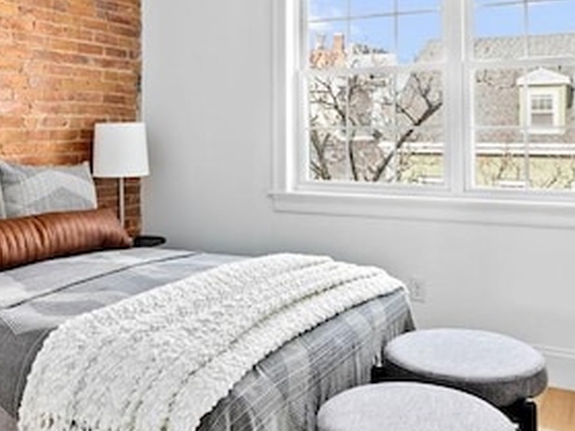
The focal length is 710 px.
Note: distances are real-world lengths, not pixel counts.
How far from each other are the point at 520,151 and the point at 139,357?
238cm

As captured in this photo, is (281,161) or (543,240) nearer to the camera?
(543,240)

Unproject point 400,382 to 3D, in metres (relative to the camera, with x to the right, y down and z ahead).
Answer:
(0.33, 0.48, 2.17)

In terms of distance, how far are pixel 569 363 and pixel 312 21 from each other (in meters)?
2.23

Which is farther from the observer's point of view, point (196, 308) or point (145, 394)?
point (196, 308)

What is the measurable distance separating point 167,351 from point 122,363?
0.40ft

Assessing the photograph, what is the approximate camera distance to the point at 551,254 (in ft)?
11.2

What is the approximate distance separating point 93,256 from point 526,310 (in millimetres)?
2039

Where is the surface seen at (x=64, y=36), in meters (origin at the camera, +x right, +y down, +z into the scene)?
(-1.27, -1.02, 3.90)

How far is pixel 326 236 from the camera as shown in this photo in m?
3.98

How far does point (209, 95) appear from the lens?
4.25 metres

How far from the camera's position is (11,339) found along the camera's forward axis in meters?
2.11

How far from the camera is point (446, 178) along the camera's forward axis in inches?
146

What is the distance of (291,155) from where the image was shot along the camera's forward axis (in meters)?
4.10

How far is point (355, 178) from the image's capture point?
4.03 m

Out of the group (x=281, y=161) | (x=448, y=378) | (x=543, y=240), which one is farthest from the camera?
(x=281, y=161)

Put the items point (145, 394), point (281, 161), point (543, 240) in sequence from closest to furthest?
point (145, 394)
point (543, 240)
point (281, 161)

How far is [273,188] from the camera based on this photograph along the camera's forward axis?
161 inches

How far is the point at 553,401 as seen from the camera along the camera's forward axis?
3304 millimetres

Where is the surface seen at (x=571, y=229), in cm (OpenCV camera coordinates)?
(132, 6, 336)

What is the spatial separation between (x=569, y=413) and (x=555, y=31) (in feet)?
5.73

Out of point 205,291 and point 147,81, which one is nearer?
point 205,291

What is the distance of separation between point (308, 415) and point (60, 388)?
677 mm
